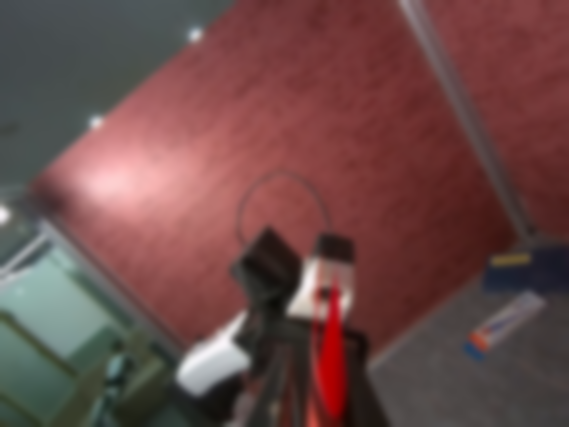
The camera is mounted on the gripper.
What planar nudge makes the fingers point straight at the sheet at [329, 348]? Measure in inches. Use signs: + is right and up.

[0.2, 0.7]

